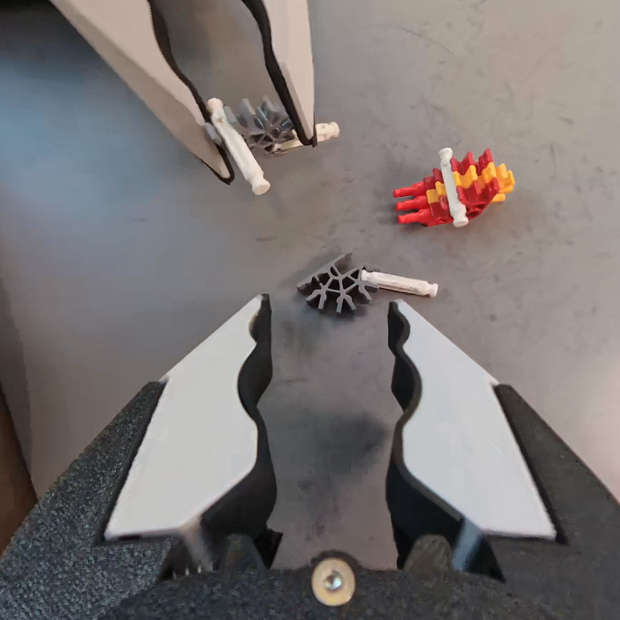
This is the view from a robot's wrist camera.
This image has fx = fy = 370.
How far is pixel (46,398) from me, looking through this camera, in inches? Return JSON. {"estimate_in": 6.4}
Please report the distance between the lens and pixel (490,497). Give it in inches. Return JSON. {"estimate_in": 2.5}
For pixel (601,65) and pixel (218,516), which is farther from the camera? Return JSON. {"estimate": "pixel (601,65)"}
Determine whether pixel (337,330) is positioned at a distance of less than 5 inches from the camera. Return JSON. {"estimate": false}
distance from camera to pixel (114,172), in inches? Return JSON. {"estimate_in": 7.4}
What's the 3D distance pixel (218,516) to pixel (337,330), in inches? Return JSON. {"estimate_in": 4.2}
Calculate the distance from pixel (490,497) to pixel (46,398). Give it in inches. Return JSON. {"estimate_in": 6.9}
